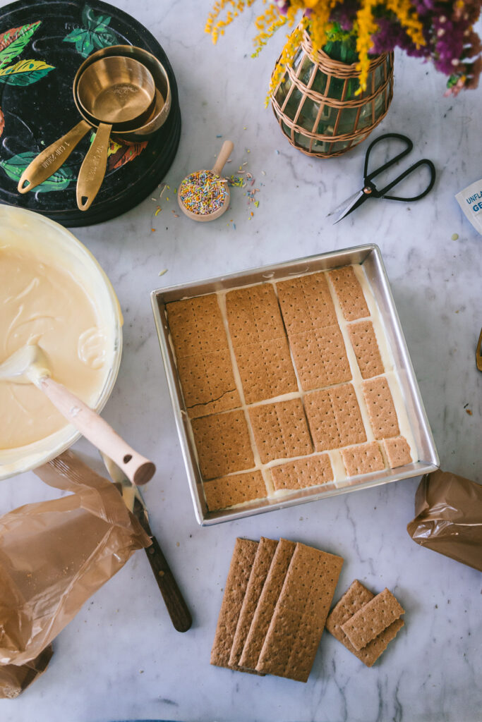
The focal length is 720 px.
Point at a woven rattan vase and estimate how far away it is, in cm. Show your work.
Position in the image: (330, 101)
Edges: (275, 114), (392, 85)
Apparent size = √((392 − 275)² + (114 − 85)²) = 121 px
Physical size ≈ 10.6 cm
Depth = focal length × physical size / apparent size = 720 × 10.6 / 121 = 63.1 cm
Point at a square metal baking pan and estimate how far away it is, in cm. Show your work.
Position in the image: (398, 357)
Edges: (169, 383), (413, 371)
Apparent size = √((413 − 169)² + (383 − 371)²) = 244 px
Physical size ≈ 22.6 cm
Depth = focal length × physical size / apparent size = 720 × 22.6 / 244 = 66.7 cm
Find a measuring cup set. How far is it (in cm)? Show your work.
Position in the image: (108, 112)
Edges: (27, 191), (152, 56)
Apparent size = √((152 − 27)² + (191 − 56)²) = 184 px
Physical size ≈ 16.9 cm
Depth = focal length × physical size / apparent size = 720 × 16.9 / 184 = 66.1 cm
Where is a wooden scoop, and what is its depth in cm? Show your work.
Position in the image: (208, 177)
Edges: (193, 220), (229, 140)
Apparent size = √((229 − 193)² + (220 − 140)²) = 88 px
Physical size ≈ 8.6 cm
Depth = focal length × physical size / apparent size = 720 × 8.6 / 88 = 70.4 cm
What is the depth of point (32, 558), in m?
0.67
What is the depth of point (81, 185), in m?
0.64
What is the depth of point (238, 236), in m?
0.73
